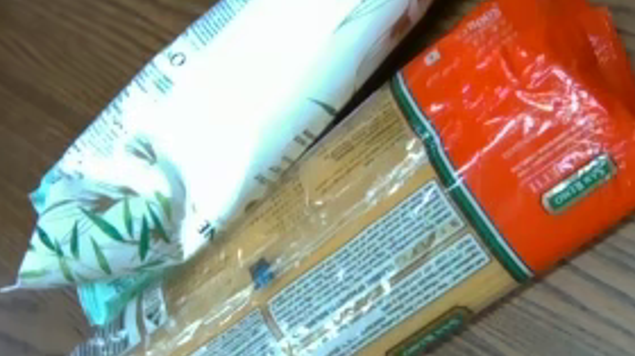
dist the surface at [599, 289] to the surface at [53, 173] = 8 in
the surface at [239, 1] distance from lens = 11 in
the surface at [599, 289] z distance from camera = 9 in
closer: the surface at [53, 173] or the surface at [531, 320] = the surface at [531, 320]
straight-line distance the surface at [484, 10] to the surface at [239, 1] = 4 in
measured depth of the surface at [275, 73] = 10 in
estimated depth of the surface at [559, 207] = 9 in
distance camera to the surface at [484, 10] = 10 in
